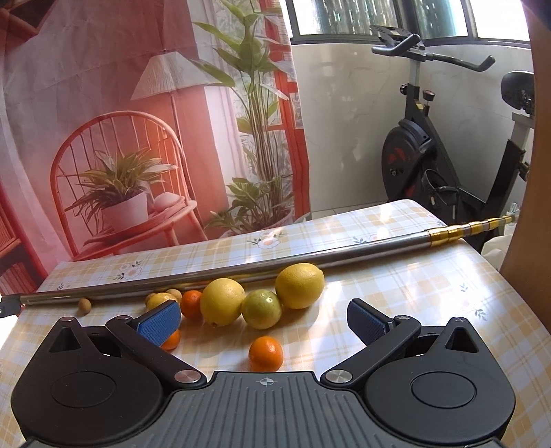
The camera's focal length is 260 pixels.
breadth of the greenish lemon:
5 cm
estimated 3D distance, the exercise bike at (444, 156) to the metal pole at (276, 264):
85 cm
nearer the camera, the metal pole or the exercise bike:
The metal pole
